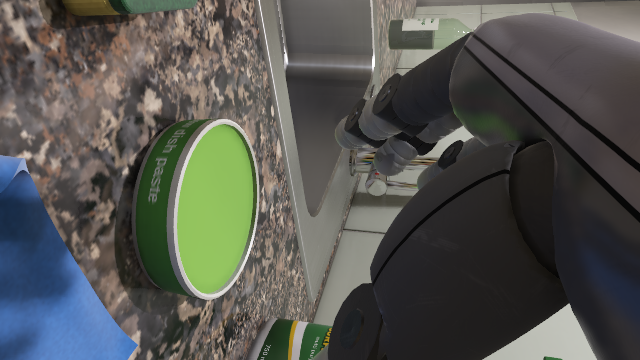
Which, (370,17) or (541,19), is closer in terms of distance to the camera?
(541,19)

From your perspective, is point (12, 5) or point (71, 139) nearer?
point (12, 5)

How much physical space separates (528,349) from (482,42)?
1.808 ft

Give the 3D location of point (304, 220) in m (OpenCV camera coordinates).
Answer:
(-0.018, 0.047, 0.570)

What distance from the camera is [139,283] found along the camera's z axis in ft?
0.919

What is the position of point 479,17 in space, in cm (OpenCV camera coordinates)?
(47.6, -48.4, 146.6)

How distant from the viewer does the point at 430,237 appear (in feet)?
0.263

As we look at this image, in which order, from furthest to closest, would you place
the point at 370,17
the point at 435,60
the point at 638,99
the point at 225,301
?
the point at 370,17 → the point at 225,301 → the point at 435,60 → the point at 638,99

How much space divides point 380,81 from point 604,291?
100.3 cm

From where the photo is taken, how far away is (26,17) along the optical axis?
197 millimetres

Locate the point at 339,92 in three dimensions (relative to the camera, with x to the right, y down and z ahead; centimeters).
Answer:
(3.5, -15.9, 89.1)

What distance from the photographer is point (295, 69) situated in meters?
0.959

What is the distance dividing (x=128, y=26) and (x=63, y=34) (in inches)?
1.80

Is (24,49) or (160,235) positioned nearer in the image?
(24,49)

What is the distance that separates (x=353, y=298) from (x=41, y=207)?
0.156 meters

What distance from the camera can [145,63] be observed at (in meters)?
0.272

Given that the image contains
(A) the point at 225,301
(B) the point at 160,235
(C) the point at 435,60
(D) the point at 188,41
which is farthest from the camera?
(A) the point at 225,301

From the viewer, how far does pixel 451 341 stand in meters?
0.083

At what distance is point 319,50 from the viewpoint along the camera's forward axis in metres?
0.947

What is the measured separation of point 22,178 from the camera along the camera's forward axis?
0.188 metres

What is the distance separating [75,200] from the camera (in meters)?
0.229

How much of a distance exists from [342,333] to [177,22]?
0.824ft

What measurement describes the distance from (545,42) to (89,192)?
214 mm
